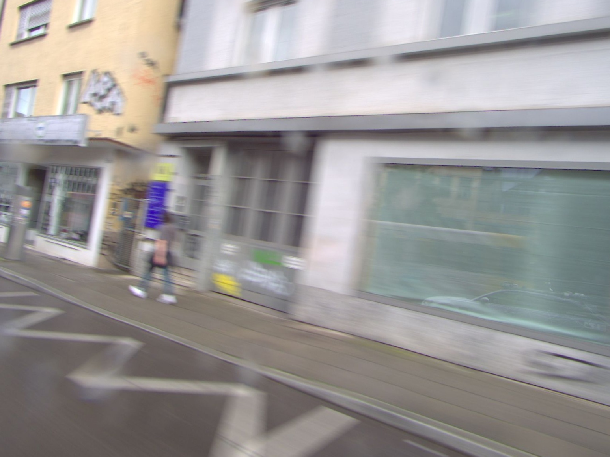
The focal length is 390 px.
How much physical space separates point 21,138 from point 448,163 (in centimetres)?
1287

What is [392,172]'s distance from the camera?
19.8 feet

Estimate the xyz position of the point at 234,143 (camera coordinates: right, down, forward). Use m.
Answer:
(-1.49, -1.74, 8.53)

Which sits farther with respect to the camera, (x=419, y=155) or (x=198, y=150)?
(x=198, y=150)

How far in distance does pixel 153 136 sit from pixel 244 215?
4499 mm

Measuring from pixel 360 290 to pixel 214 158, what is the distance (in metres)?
5.05

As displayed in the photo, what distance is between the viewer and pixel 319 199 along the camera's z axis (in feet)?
22.1

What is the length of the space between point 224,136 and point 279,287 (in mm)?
3273

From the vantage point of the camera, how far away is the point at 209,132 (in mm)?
8284

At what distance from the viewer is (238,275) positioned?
8018mm

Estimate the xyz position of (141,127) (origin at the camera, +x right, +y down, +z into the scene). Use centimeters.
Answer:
(-451, -270, 1130)

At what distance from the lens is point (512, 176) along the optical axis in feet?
16.6

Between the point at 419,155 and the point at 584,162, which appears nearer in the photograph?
the point at 584,162

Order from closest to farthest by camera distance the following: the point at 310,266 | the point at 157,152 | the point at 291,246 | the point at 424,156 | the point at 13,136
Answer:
1. the point at 424,156
2. the point at 310,266
3. the point at 291,246
4. the point at 157,152
5. the point at 13,136

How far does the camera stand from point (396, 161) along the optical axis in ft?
19.4

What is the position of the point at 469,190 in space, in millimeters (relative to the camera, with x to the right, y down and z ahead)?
(2299, -520, 5310)

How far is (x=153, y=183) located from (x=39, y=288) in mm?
4916

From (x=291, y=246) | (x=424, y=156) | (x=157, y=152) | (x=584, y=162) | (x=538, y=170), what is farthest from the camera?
(x=157, y=152)

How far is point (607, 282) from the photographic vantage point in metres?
4.29

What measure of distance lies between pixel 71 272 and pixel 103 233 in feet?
4.44

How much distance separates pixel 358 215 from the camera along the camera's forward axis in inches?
246

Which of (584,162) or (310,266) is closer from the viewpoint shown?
(584,162)

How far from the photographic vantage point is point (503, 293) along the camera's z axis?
494 centimetres
